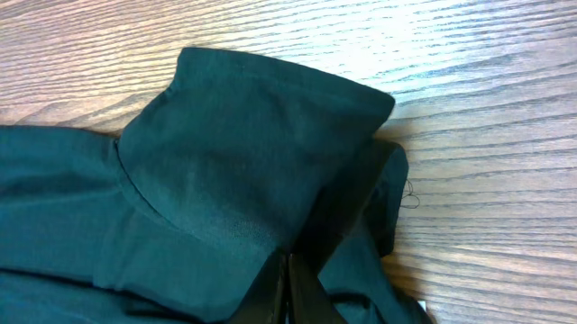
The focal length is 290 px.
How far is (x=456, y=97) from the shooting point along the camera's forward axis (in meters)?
0.176

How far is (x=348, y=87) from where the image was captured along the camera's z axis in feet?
0.631

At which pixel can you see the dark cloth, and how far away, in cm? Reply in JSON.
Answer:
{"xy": [226, 153], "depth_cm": 21.6}

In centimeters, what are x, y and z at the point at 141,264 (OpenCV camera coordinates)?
(-13.6, 9.8, 27.5)

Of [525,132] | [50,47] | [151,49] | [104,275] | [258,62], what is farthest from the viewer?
[104,275]

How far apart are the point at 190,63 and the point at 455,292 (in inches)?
9.95

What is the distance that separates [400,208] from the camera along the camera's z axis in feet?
0.654

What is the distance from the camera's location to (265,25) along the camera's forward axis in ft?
0.666

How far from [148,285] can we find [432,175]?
26.8cm

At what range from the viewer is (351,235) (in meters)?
0.196

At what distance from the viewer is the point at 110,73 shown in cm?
25.2

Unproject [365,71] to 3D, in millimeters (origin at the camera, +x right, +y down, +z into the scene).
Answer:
(52, -58, 189)

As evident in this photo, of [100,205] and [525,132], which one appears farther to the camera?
[100,205]

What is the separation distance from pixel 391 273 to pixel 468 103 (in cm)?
12.6

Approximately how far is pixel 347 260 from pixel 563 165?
0.456ft

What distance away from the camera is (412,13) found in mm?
174

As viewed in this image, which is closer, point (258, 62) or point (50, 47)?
point (258, 62)

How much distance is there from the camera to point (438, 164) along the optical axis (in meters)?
0.186
